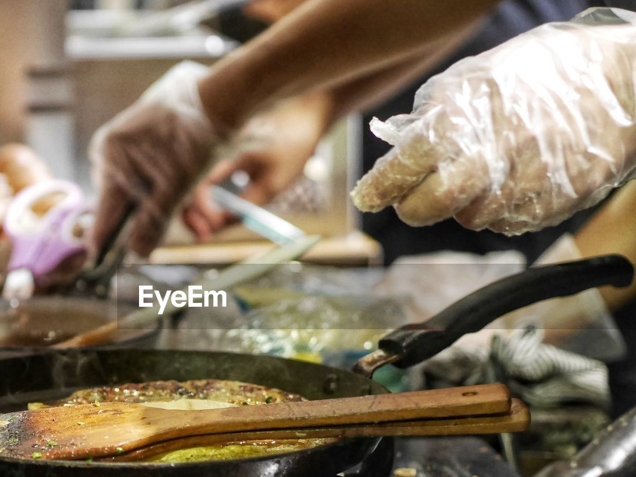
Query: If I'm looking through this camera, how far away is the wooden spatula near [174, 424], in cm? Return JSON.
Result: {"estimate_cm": 64.8}
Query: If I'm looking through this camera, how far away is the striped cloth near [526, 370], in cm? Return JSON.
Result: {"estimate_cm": 94.2}
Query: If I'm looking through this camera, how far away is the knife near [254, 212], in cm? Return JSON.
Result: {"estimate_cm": 118.4}
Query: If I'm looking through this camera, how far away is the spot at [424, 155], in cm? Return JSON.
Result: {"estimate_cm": 67.8}
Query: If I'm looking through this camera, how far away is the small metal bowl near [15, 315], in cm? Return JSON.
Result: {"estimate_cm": 90.9}
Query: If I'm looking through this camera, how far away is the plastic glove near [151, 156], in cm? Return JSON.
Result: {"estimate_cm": 106.8}
